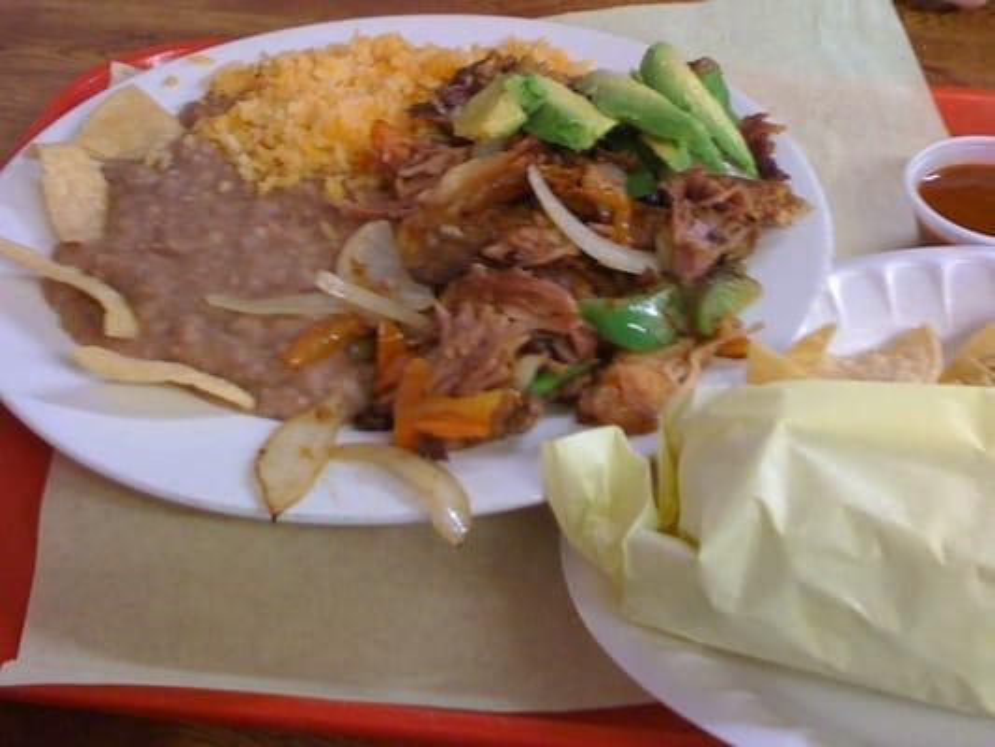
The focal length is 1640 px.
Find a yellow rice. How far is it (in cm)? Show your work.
Position in the image: (335, 101)
Endpoints: (211, 139), (544, 42)
Apparent span = √((544 - 211)² + (139 - 42)²) = 347 px
Actual span ≈ 14.7 cm
Distance from the camera = focal length · actual span / apparent span = 1640 · 14.7 / 347 = 69.5 cm
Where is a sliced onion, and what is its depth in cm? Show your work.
Position in the image: (422, 484)
Endpoints: (336, 445), (471, 521)
Apparent span = √((471 - 336)² + (521 - 445)²) = 155 px
Actual span ≈ 5.2 cm
Distance from the camera = focal length · actual span / apparent span = 1640 · 5.2 / 155 = 55.0 cm
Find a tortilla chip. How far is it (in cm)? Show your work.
Position in the image: (159, 374)
Endpoints: (71, 353), (254, 398)
Apparent span = √((254 - 71)² + (398 - 353)²) = 188 px
Actual span ≈ 6.6 cm
Distance from the camera = focal length · actual span / apparent span = 1640 · 6.6 / 188 = 57.6 cm
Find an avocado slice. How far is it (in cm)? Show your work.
Position in the image: (648, 112)
Endpoints: (585, 75), (725, 167)
Apparent span = √((725 - 585)² + (167 - 75)²) = 168 px
Actual span ≈ 6.5 cm
Distance from the camera = focal length · actual span / apparent span = 1640 · 6.5 / 168 = 63.5 cm
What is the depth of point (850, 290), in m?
0.64
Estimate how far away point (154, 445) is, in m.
0.56
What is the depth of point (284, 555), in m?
0.57
